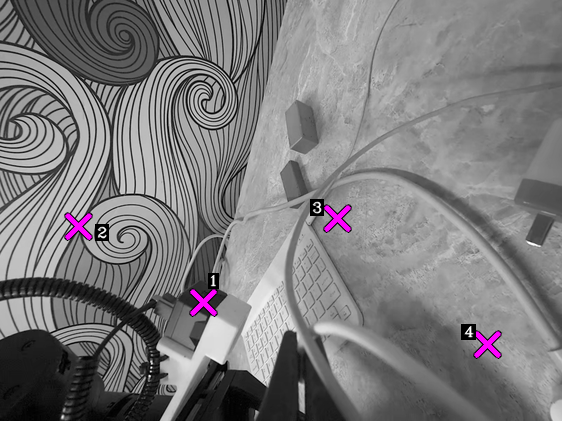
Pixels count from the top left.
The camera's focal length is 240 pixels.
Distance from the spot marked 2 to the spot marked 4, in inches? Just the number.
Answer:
23.1
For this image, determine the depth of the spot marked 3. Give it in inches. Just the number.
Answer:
10.5
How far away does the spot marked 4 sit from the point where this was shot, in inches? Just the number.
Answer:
5.9
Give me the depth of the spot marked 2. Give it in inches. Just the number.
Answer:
17.8
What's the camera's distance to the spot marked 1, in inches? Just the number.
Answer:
6.7
